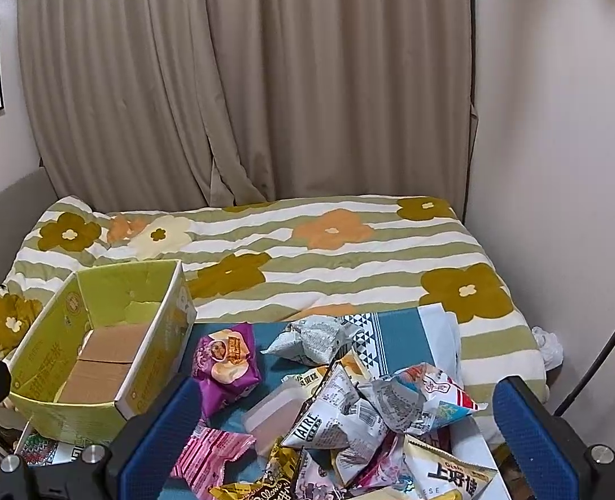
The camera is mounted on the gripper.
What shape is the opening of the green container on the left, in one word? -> Rectangular
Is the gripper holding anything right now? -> No, nothing
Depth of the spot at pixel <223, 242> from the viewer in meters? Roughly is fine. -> 1.26 m.
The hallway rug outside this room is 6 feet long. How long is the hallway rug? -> The hallway rug is 6 feet long.
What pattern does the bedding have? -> It has green and white stripes with large flowers in brown, orange and cream.
